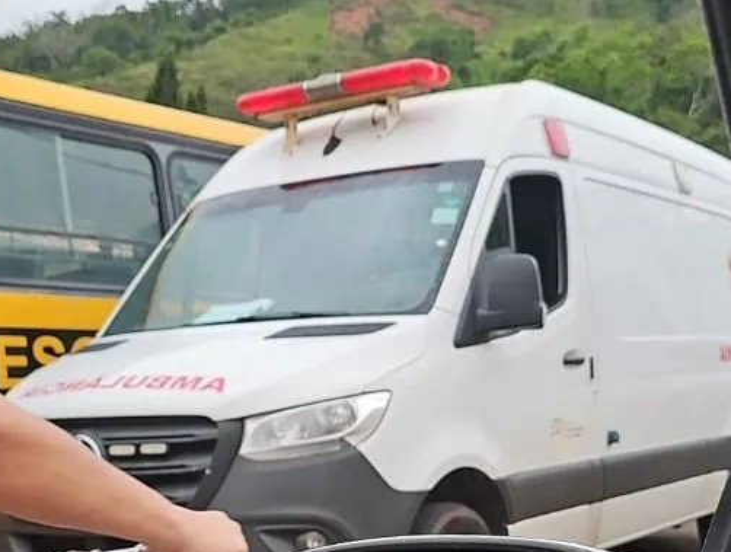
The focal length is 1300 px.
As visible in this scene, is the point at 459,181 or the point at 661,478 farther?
the point at 661,478

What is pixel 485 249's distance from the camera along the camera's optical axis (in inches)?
194

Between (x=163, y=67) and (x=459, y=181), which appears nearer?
(x=459, y=181)

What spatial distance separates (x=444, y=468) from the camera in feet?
14.6

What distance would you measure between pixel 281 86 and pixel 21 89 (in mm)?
2438

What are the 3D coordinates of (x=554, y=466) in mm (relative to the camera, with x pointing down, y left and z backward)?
(756, -748, -5131)

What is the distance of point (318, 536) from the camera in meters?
4.06

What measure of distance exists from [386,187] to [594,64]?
5.62 metres

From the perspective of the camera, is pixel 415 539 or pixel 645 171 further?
pixel 645 171

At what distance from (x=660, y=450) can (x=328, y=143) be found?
82.6 inches

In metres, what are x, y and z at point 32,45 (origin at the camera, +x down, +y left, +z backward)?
(-3.19, 4.62, -18.14)

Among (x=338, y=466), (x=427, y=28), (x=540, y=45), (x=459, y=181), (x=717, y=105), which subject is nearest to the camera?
(x=717, y=105)

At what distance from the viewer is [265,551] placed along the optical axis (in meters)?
4.01

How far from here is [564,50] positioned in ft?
31.5

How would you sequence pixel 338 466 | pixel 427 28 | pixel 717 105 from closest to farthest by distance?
pixel 717 105 → pixel 338 466 → pixel 427 28

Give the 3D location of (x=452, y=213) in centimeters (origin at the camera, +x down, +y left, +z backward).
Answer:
(-24, -33, -496)

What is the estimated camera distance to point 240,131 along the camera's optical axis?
30.2ft

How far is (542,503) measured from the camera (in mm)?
5010

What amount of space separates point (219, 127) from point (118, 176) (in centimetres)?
125

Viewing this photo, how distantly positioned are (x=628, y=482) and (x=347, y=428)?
1.98 m

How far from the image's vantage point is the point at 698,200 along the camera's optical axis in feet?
22.3

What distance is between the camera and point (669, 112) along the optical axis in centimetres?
510

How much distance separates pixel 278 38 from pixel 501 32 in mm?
15580
